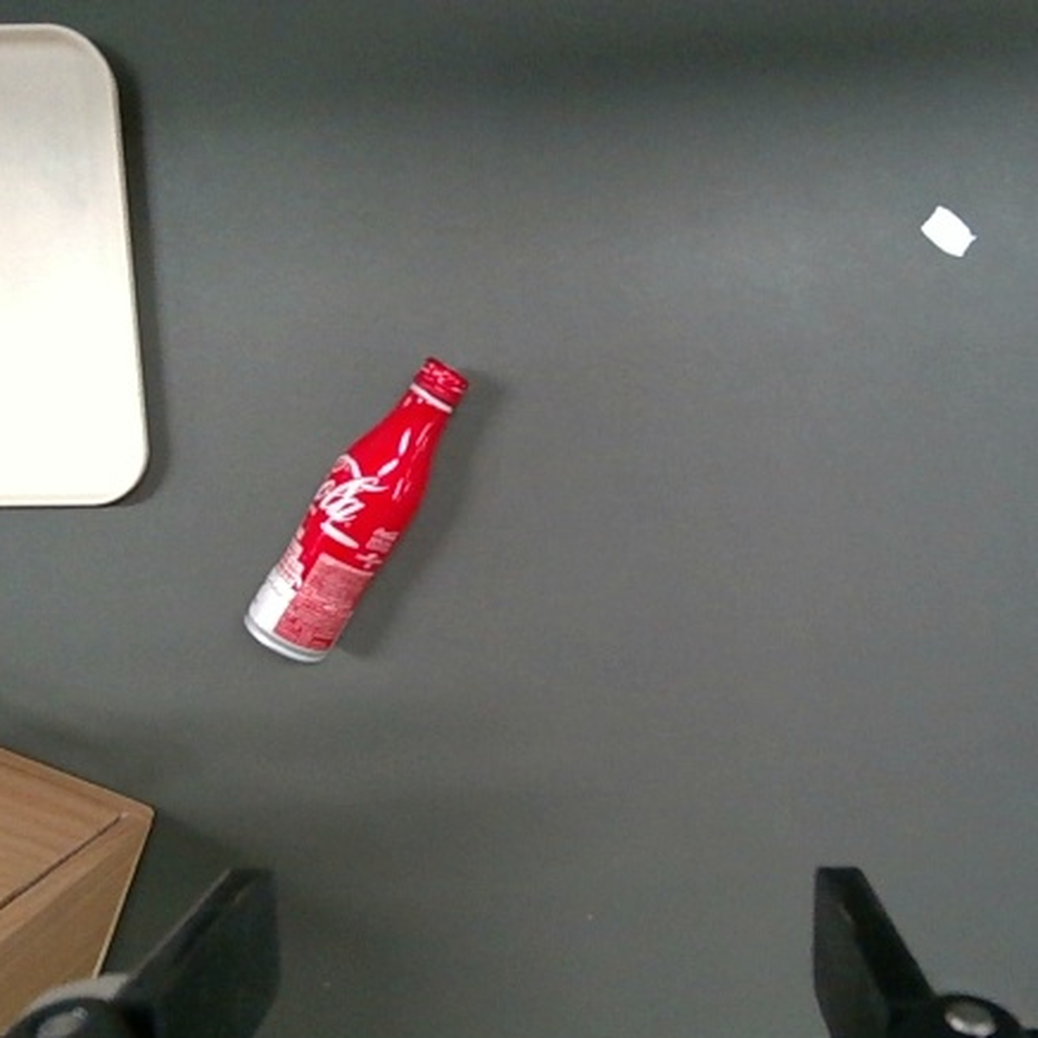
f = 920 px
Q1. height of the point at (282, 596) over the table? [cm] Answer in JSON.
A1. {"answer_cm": 5.0}

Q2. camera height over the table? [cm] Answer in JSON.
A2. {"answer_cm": 55.3}

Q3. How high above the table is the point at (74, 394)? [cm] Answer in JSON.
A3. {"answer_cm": 0.0}

